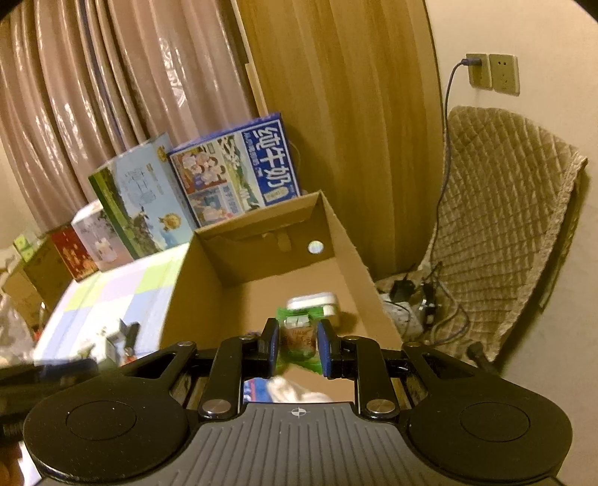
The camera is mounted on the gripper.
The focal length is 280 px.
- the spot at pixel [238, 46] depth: 1.109 m
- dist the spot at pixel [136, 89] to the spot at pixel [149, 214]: 1.082 m
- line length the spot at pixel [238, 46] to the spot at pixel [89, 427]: 1.566 m
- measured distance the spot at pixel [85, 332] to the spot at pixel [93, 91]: 1.418 m
